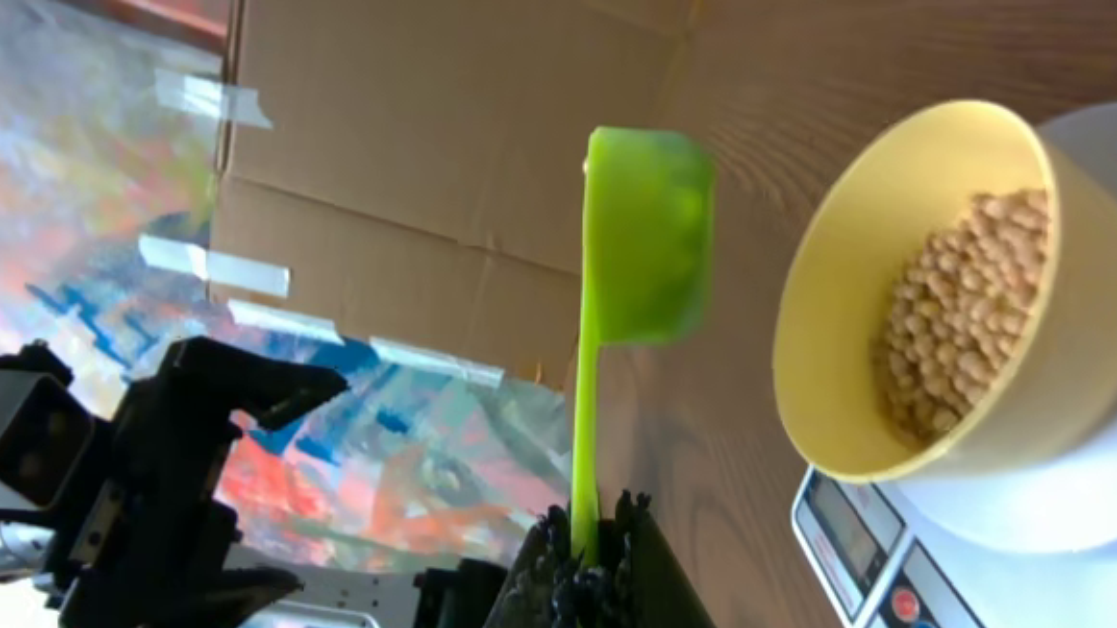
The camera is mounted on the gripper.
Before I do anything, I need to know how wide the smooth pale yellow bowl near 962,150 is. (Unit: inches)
The real width of the smooth pale yellow bowl near 962,150 is roughly 4.5 in.
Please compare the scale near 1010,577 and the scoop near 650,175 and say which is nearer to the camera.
Of the scale near 1010,577 and the scoop near 650,175, the one in front from the camera's view is the scoop.
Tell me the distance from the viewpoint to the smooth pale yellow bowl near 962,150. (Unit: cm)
The smooth pale yellow bowl near 962,150 has a depth from the camera of 19.9 cm.
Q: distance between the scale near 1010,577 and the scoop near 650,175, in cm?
A straight line from the scale near 1010,577 to the scoop near 650,175 would be 17.8 cm long.
